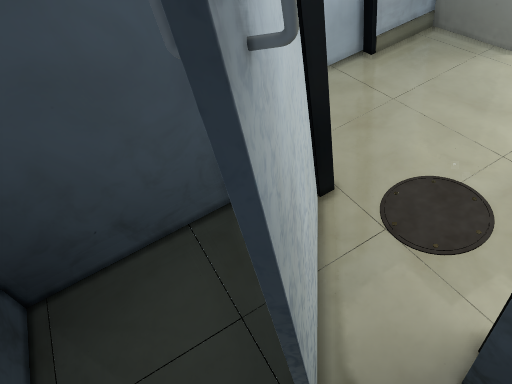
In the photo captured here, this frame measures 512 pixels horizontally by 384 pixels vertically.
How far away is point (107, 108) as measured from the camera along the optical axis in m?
1.113

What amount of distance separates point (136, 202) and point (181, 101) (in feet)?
1.356

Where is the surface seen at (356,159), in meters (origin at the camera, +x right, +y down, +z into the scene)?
(0.441, -0.143, 1.623)

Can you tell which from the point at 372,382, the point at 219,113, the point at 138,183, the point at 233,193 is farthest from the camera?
the point at 138,183

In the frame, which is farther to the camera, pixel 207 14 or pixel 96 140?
pixel 96 140

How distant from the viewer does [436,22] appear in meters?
2.309

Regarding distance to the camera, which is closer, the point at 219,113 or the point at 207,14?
the point at 207,14

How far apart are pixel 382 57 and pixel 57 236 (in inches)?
76.72

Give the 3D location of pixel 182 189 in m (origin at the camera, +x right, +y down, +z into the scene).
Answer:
(-0.283, -0.010, 1.423)

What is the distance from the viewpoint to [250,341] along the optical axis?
114.5cm

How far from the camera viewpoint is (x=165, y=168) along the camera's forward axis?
1332mm

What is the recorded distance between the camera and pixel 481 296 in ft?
3.631

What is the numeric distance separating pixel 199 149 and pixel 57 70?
1.693ft

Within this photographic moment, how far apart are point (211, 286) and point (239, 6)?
3.614 feet

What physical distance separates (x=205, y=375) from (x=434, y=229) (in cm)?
90.1

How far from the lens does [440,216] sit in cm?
132.9

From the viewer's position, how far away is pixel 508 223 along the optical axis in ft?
4.136

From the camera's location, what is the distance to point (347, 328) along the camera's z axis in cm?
111.6

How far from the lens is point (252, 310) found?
121.6 centimetres

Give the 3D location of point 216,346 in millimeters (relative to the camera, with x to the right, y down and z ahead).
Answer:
(-123, 482, 1154)

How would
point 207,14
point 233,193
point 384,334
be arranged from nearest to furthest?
1. point 207,14
2. point 233,193
3. point 384,334

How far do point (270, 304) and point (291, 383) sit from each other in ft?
2.001

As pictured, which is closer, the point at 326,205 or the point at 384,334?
the point at 384,334
